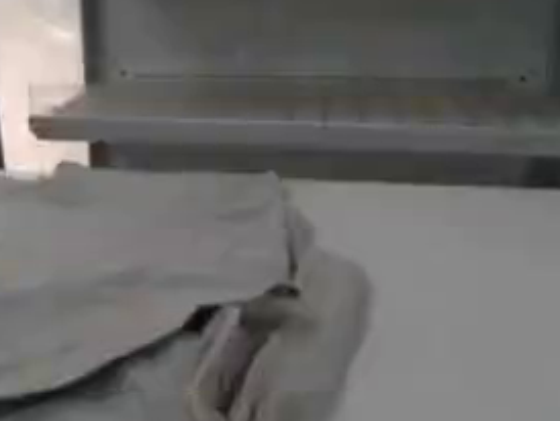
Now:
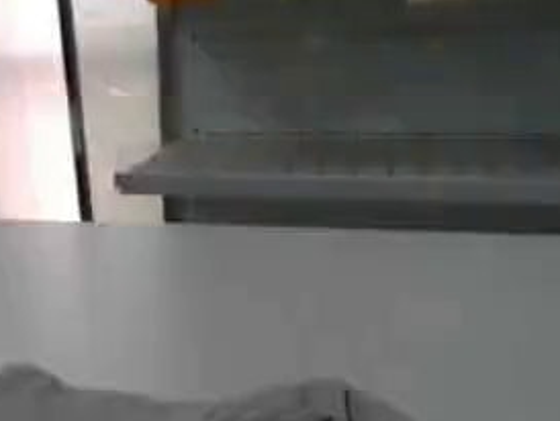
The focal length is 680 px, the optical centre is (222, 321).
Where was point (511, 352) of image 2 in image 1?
[435, 327]
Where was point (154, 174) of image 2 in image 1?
[75, 118]
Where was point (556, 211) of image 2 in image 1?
[497, 162]
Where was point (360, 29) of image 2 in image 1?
out of view
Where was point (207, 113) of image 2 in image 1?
[135, 52]
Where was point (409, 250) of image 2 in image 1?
[332, 204]
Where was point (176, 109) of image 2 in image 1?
[102, 47]
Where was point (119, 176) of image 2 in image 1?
[34, 120]
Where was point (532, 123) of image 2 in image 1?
[474, 69]
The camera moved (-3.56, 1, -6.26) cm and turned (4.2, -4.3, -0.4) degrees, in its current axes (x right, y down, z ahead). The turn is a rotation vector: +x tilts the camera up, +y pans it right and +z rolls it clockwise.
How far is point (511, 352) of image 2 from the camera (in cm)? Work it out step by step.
Same point in image 1: (435, 327)
Lens distortion: small
Corrected for the turn = (435, 327) rotated by (-4.2, 4.3, 0.4) degrees = (493, 380)
Shift in y = 380 - 352 = 28 px
Pixels from centre = 380 - 321 = 59 px
Depth = (focal length · move down - pixels from centre · move ahead) / shift = (680 · 1 - 59 · (-6.26)) / 28 = (680 - (-369.34)) / 28 = 1049.34 / 28 = 37.5 cm
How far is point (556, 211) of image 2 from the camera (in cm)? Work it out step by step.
Same point in image 1: (497, 162)
Lens distortion: small
Corrected for the turn = (497, 162) rotated by (-4.2, 4.3, 0.4) degrees = (555, 211)
Shift in x = 555 - 556 = -1 px, too small to triangulate
Depth ≈ 135.1 cm
